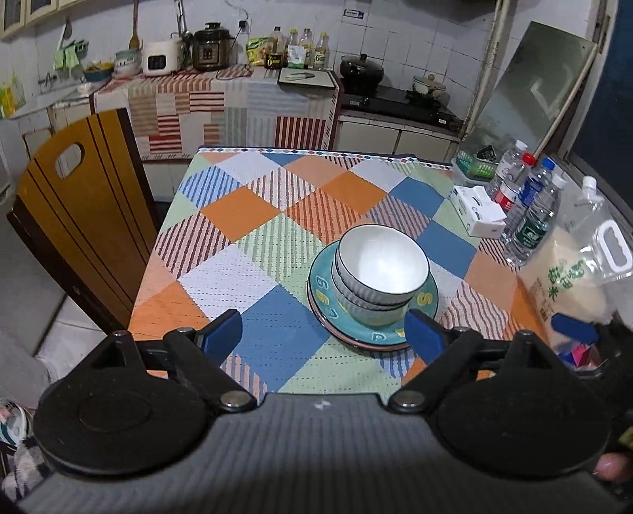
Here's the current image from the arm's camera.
the point at (322,85) vs the point at (364,206) nearer: The point at (364,206)
the point at (492,169) vs the wooden chair @ (78,221) nearer: The wooden chair @ (78,221)
sensor-to-point at (118,188) distance: 59.0 cm
deeper of the point at (546,94) and the point at (176,237): The point at (546,94)
real distance the wooden chair @ (78,221) to the point at (546,94): 153.4 cm
depth reading for the point at (217,193): 61.7 cm
the point at (118,188)–the point at (364,206) distance: 60.0 cm
